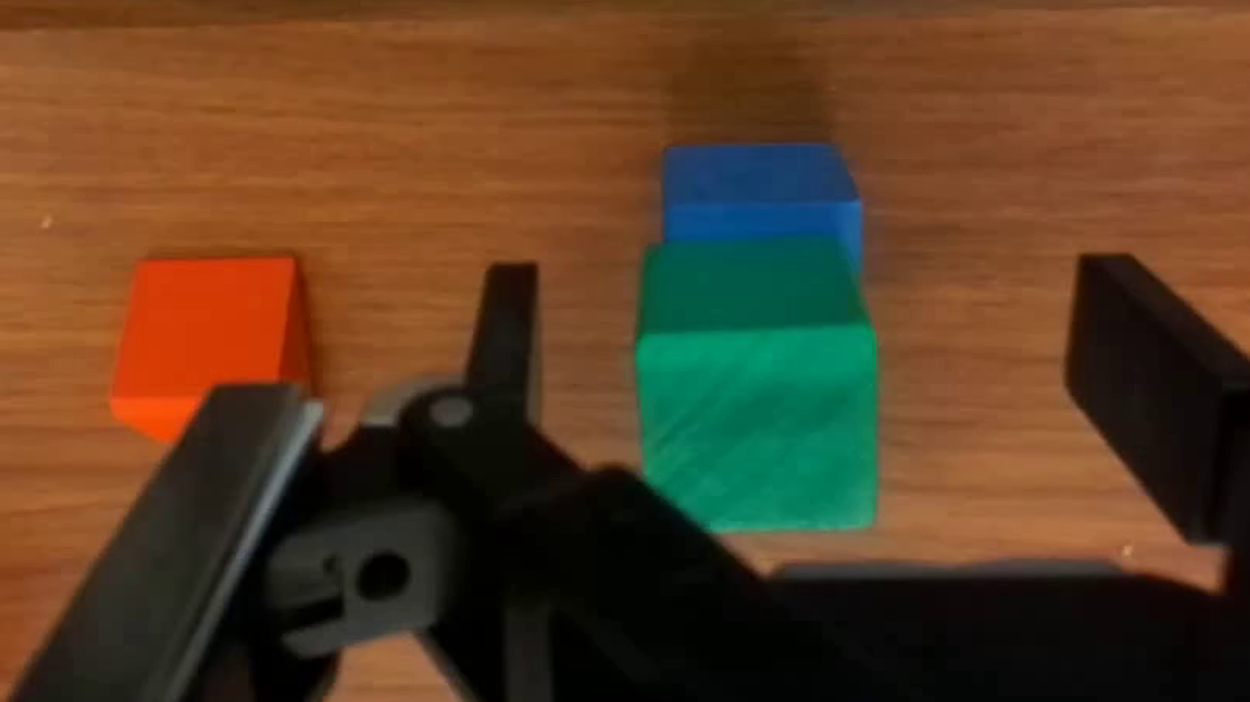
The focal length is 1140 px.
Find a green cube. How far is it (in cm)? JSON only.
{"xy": [757, 426], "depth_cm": 15.1}
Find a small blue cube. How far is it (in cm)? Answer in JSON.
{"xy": [760, 175], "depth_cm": 18.2}
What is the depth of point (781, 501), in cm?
15.4
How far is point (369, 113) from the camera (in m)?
0.20
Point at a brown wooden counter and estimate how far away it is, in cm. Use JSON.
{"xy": [13, 136], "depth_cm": 20.6}
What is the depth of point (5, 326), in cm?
22.0
